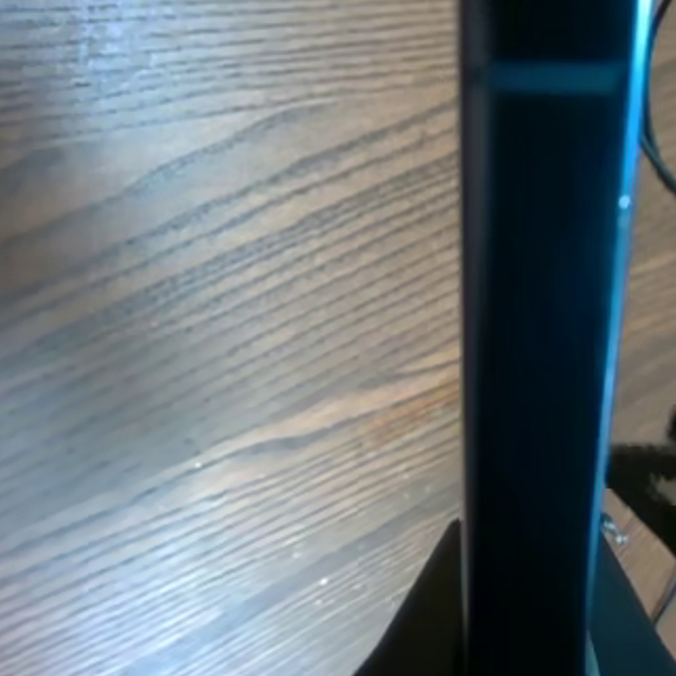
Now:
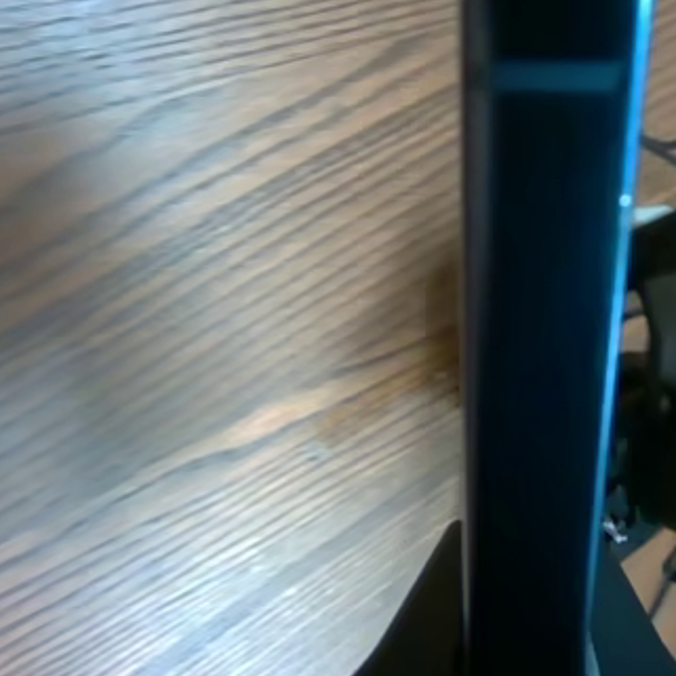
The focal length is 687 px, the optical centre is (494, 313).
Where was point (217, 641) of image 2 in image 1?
[252, 621]
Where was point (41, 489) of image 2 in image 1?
[122, 454]
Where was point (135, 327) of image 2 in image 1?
[226, 312]
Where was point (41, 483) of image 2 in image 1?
[123, 448]
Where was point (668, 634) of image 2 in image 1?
on the gripper
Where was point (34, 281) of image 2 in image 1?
[148, 259]
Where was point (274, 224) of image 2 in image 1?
[357, 232]
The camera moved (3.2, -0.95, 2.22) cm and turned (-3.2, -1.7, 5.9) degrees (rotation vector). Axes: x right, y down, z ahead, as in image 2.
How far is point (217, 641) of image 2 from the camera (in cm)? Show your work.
Same point in image 1: (252, 621)
Lens distortion: small
Without the rotation = (252, 621) rotated by (3.2, 1.7, -5.9) degrees = (310, 595)
Disparity in x = 310 - 217 = 93 px
Pixels from centre = 310 - 494 = -184 px
Depth = (focal length × move right - pixels from centre × move ahead) / disparity = (687 × 3.2 - (-184) × 2.22) / 93 = (2198.4 - (-408.48)) / 93 = 2606.88 / 93 = 28.0 cm
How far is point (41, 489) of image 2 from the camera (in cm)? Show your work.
Same point in image 1: (122, 454)
Lens distortion: too large to triangulate
Estimated depth ≈ 23.0 cm
